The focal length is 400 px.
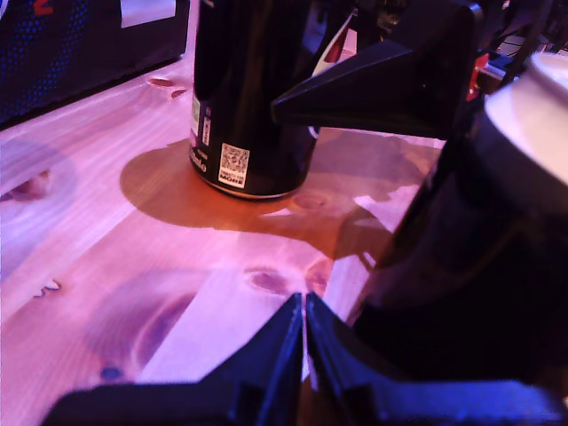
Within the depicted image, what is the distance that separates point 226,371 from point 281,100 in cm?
11.4

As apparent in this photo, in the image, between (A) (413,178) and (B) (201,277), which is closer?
(B) (201,277)

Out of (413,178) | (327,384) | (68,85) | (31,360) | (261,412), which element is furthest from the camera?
(413,178)

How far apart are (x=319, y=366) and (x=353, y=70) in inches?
4.65

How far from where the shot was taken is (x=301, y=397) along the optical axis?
13.4cm

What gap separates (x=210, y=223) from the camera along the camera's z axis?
188 millimetres

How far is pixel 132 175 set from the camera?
0.20 m

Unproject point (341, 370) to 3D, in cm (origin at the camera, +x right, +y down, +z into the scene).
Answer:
(1.1, 3.2, 8.3)

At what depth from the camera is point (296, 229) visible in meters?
0.20

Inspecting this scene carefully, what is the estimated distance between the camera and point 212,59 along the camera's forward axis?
0.542 feet

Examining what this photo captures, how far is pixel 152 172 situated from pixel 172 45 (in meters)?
0.15

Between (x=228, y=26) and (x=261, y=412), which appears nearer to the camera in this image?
(x=261, y=412)

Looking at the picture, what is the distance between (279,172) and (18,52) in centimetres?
13.3

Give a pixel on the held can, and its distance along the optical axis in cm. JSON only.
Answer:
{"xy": [248, 97], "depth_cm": 16.9}

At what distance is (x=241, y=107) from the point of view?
0.17 metres

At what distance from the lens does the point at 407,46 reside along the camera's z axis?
0.16 m

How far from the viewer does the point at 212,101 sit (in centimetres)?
17.6

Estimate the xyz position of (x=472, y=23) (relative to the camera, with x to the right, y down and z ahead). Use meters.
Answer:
(0.068, -0.073, 0.151)
